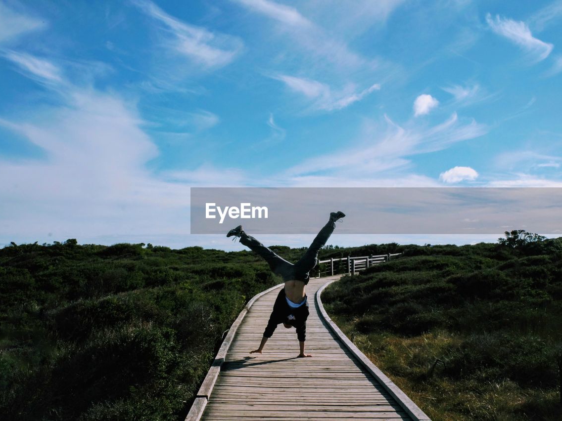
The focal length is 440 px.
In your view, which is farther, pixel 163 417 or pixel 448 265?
pixel 448 265

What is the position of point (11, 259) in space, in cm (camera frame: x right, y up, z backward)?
(-2106, -386, -3468)

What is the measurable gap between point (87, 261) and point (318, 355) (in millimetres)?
29675

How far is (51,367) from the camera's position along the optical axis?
843cm

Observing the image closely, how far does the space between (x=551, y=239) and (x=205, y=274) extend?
22.8m

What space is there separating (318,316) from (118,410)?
304 inches

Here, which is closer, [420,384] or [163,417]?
[163,417]

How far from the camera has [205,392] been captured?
5.85 m

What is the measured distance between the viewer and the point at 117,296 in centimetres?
1499

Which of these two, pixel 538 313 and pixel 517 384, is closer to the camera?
pixel 517 384

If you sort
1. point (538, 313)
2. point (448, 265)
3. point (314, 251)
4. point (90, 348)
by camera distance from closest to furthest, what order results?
1. point (314, 251)
2. point (90, 348)
3. point (538, 313)
4. point (448, 265)

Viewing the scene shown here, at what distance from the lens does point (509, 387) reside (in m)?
7.82

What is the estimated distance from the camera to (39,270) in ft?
95.4

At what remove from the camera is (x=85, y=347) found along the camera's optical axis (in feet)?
29.0

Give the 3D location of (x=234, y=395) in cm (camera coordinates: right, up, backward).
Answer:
(-63, -252, -600)

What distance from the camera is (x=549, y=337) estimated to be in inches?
413

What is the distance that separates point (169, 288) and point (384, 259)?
21.8 meters

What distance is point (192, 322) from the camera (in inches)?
404

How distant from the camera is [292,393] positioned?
6087 mm

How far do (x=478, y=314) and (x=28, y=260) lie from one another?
30.8 meters

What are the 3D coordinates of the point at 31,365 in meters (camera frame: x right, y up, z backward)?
(-5.52, -3.45, -9.81)

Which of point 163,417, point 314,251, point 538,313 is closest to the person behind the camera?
point 163,417

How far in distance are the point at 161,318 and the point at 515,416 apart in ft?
30.0
